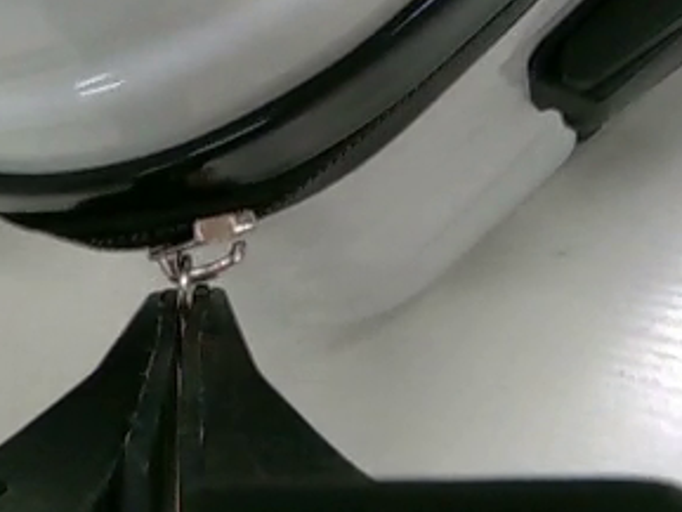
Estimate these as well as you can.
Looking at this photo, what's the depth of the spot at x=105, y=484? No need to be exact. approximately 3 inches
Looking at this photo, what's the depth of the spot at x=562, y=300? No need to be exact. approximately 10 inches
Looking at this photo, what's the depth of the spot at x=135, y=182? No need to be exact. approximately 5 inches
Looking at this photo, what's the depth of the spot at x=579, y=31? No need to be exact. approximately 6 inches
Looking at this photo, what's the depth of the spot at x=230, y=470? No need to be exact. approximately 3 inches
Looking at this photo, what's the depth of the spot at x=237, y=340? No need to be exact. approximately 5 inches
